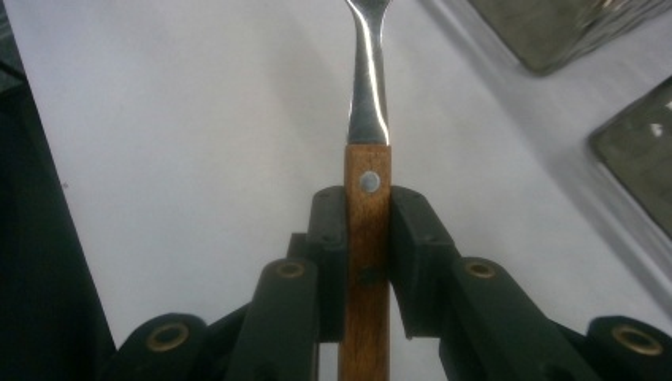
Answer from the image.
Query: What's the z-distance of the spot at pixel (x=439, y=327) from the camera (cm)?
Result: 7.2 centimetres
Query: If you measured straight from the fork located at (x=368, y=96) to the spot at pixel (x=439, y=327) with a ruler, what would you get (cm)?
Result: 5.7 centimetres
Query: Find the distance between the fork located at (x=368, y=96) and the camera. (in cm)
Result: 8.8 centimetres
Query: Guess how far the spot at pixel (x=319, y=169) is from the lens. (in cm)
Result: 17.6 centimetres
